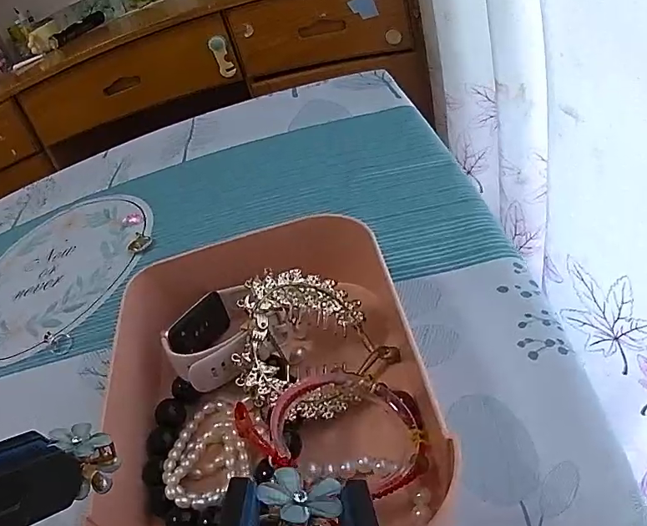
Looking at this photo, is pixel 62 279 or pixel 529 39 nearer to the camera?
pixel 62 279

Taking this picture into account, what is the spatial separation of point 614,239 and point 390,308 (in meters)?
0.216

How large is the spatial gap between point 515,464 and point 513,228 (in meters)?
0.462

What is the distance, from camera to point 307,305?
0.234 meters

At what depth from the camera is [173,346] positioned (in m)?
0.236

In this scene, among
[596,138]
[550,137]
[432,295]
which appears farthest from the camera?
[550,137]

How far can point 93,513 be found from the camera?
15.2 centimetres

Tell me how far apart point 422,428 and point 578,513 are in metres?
0.072

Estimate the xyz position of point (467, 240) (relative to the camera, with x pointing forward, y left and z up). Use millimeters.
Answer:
(291, -83, 15)

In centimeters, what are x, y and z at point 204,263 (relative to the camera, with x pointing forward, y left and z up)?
(26.3, 6.1, 0.1)

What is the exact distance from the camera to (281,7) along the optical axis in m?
0.882

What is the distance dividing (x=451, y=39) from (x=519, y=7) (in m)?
0.223

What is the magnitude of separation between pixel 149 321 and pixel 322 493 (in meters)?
0.170

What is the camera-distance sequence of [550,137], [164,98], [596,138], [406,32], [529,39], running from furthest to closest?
[164,98], [406,32], [529,39], [550,137], [596,138]

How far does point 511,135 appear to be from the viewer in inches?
20.75

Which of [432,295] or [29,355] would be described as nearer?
[432,295]

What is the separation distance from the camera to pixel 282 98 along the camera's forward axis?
1.756 feet

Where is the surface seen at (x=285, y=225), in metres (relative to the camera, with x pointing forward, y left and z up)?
(0.259, 0.019, 0.019)

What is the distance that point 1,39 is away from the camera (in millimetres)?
1282

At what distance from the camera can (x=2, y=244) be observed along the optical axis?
0.462m

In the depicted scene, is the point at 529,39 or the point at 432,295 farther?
the point at 529,39

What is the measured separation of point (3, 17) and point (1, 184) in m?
0.678

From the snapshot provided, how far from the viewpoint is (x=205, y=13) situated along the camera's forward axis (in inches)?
34.89
